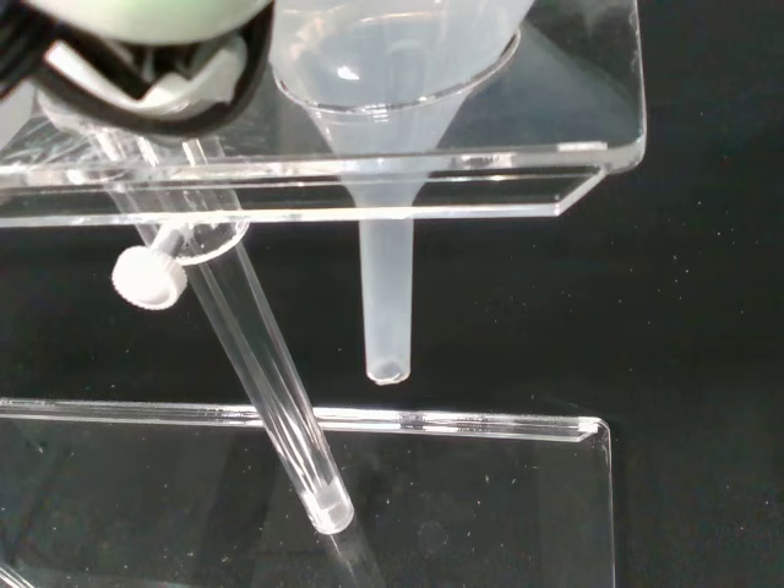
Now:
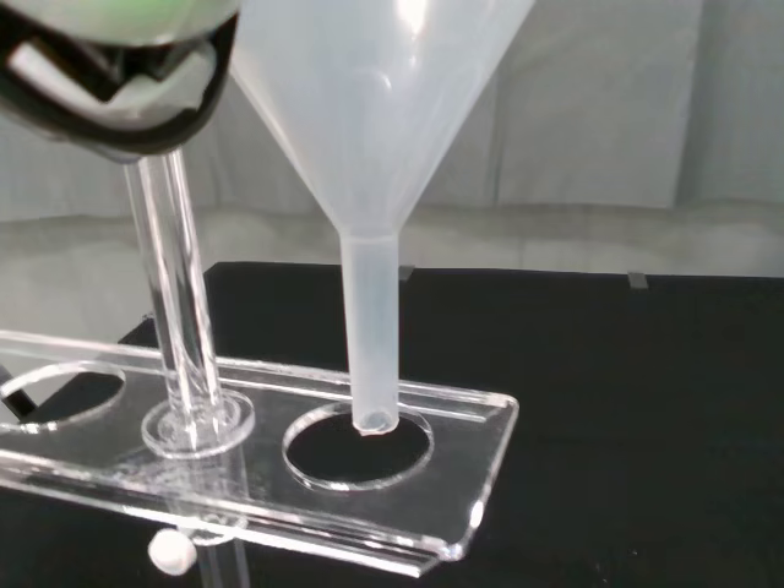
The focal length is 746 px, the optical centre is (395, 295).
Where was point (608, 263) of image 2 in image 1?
out of view
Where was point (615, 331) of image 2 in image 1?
out of view
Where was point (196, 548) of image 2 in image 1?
[184, 269]
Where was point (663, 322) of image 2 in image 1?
out of view
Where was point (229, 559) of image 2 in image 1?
[236, 282]
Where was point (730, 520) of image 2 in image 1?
out of view
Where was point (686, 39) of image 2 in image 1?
out of view
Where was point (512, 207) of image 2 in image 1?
out of view
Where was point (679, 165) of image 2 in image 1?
out of view
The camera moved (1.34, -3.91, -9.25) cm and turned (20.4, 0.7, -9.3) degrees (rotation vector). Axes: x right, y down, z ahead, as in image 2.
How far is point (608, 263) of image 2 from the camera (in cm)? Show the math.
Match in image 1: out of view, so can't triangulate
Estimated depth ≈ 96.8 cm
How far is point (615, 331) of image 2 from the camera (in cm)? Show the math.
Match in image 1: out of view, so can't triangulate
Estimated depth ≈ 71.7 cm
